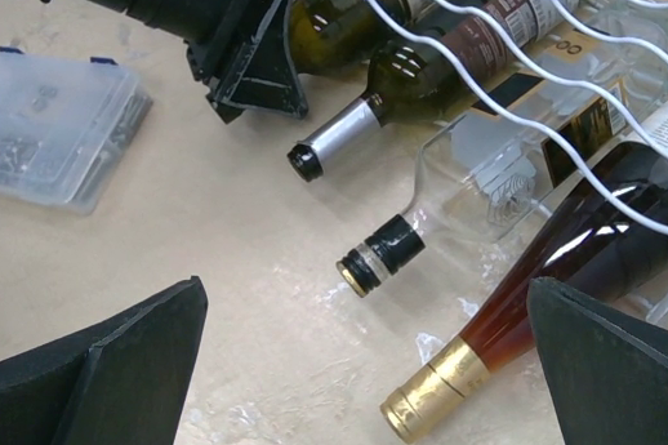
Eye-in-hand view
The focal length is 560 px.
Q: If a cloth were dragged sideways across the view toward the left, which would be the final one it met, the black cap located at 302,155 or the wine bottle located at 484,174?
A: the black cap
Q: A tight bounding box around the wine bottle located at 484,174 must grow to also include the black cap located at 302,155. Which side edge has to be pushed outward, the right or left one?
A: left
